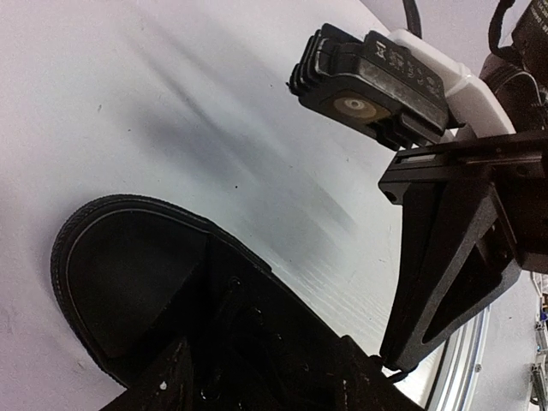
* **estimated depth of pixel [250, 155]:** 19.4 centimeters
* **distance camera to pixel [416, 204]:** 11.6 centimeters
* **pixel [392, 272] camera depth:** 23.4 centimeters
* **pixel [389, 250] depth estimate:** 23.9 centimeters
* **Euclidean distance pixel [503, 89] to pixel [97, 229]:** 20.2 centimeters
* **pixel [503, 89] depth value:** 11.2 centimeters
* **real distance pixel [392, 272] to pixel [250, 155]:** 15.8 centimeters
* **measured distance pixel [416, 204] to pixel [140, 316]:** 12.0 centimeters
